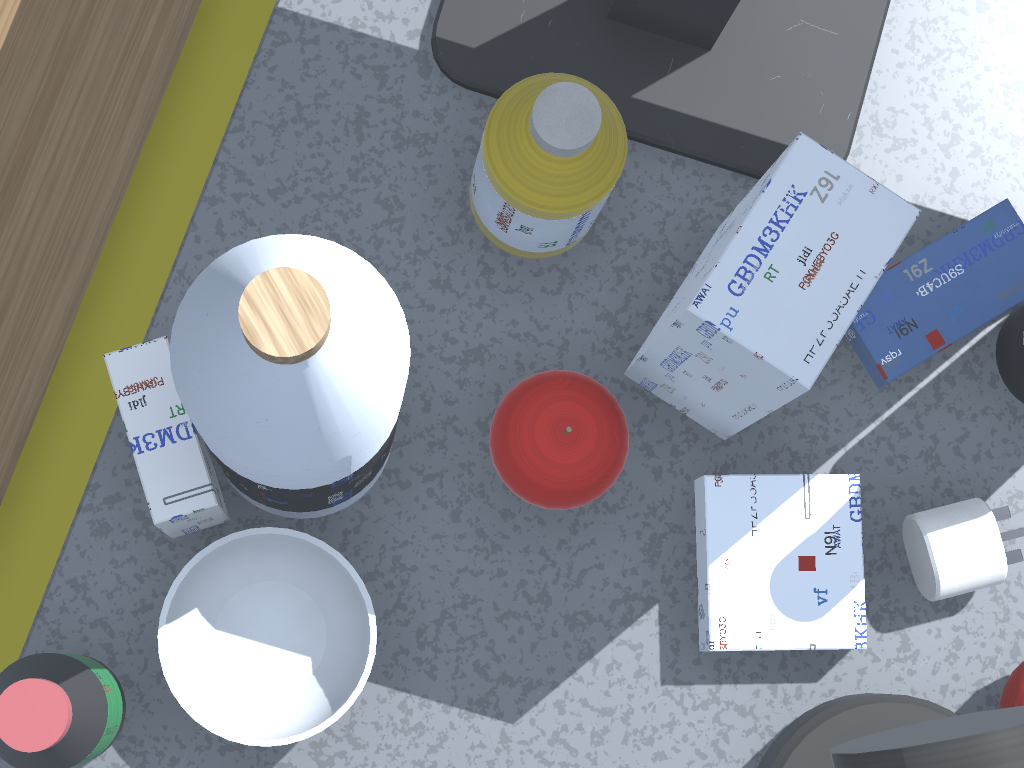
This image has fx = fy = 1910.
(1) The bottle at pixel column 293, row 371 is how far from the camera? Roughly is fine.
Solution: 647mm, roughly.
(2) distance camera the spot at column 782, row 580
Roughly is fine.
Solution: I'd estimate 912mm.
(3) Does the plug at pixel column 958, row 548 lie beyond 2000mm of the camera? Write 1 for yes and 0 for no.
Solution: 0
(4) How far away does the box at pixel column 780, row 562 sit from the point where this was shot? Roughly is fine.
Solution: Roughly 913mm.
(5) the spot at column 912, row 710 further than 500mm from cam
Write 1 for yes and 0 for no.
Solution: 1
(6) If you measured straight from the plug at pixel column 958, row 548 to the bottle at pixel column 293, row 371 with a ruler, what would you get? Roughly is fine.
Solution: Around 400mm.
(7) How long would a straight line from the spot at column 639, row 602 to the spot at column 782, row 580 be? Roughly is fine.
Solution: 71mm or so.
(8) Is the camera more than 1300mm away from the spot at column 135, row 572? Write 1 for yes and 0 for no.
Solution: 0
